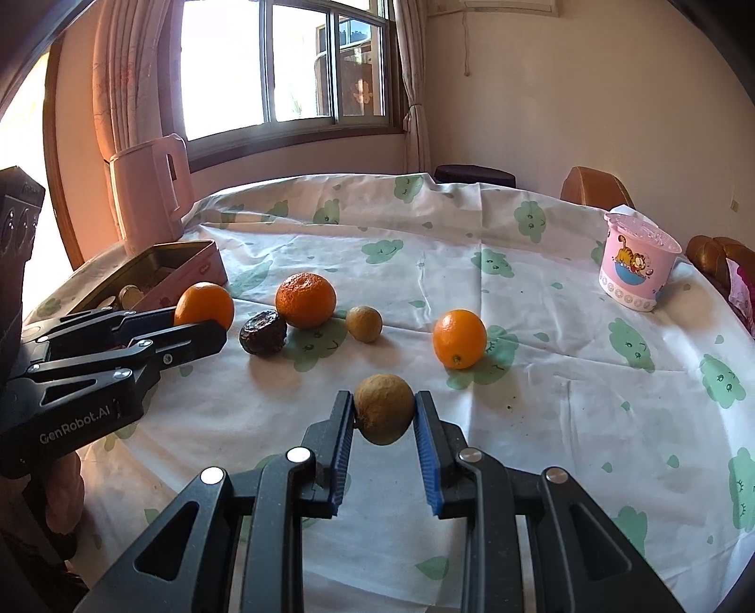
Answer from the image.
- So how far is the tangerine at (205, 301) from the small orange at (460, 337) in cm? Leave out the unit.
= 14.7
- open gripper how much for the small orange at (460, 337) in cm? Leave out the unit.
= 3.4
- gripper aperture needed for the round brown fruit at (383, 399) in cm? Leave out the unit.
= 2.3
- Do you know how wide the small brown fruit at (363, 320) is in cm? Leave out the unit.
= 2.5
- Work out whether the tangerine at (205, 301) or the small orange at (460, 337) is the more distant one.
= small orange
